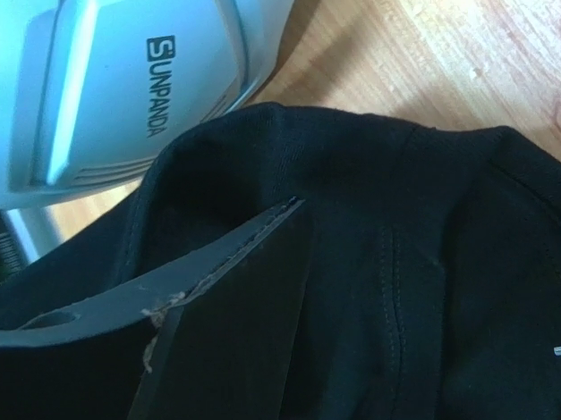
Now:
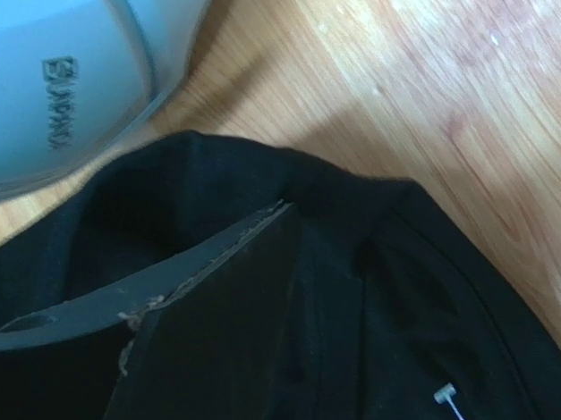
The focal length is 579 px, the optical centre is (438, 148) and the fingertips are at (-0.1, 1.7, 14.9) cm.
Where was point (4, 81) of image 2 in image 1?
[109, 59]
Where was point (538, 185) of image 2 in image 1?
out of view
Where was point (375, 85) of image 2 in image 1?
[472, 68]
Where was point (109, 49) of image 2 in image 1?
[207, 28]
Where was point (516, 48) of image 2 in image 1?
out of view
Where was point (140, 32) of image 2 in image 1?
[237, 13]
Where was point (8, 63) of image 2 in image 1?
[113, 41]
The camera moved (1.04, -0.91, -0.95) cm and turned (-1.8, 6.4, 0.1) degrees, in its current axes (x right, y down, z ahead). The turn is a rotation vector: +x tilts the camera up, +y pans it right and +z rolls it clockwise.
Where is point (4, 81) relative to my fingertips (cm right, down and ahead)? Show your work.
Same point in image 1: (109, 59)
Lens distortion: small
With the camera's turn undone = (109, 59) rotated by (1.8, -6.4, -0.1) degrees = (15, 34)
Shift in y = 34 - 81 = -47 px
Pixels from centre = 34 - 148 = -114 px
Depth = (focal length · move down - pixels from centre · move ahead) / shift = (579 · (-0.91) - (-114) · (-0.95)) / (-47) = (-526.89 - 108.3) / (-47) = -635.19 / (-47) = 13.5 cm
Right of the camera ≈ -10.3 cm
Down from the camera ≈ -1.6 cm
Offset = (right, down, depth) - fingertips = (-10.3, -1.6, 13.5) - (-0.1, 1.7, 14.9) = (-10.2, -3.3, -1.4) cm
Would the fingertips close on that exact spot? no
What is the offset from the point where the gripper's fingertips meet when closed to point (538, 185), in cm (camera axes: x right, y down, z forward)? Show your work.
Same point in image 1: out of view, so can't triangulate
Depth ≈ 15.7 cm
Right of the camera = (x - centre x) · depth / focal length = (538 - 438) · 15.7 / 579 = 2.7 cm
Down from the camera = (y - centre y) · depth / focal length = (185 - 148) · 15.7 / 579 = 1.0 cm
Offset = (right, down, depth) - fingertips = (2.7, 1.0, 15.7) - (-0.1, 1.7, 14.9) = (2.8, -0.7, 0.8) cm
Would the fingertips close on that exact spot? maybe
